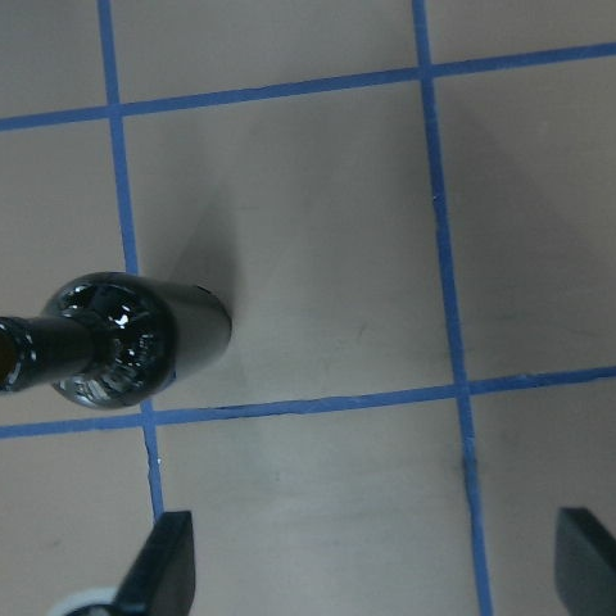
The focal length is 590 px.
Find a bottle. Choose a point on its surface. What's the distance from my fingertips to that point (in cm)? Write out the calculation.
Where the fingertips would meet: pixel (370, 523), depth ≈ 16.0 cm
Bottle: pixel (113, 336), depth ≈ 28.1 cm
Forward = object depth - fingertip depth = 28.1 - 16.0 = 12.1 cm
Right of the fingertips ≈ -11.3 cm
Down from the fingertips ≈ -4.4 cm
Distance = √(forward² + right² + down²) = √(12.1² + (-11.3)² + (-4.4)²) = 17.1 cm
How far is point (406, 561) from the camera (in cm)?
45.1
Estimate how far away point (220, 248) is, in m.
0.46
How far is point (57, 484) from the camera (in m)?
0.46
